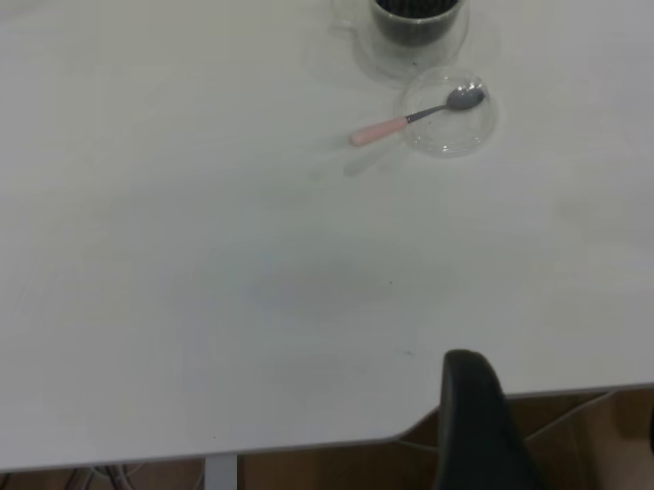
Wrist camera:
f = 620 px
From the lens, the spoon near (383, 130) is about 0.522 m away.
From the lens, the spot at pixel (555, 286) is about 0.492 m away.
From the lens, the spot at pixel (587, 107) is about 0.562 m away.
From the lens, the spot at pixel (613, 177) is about 0.531 m away.
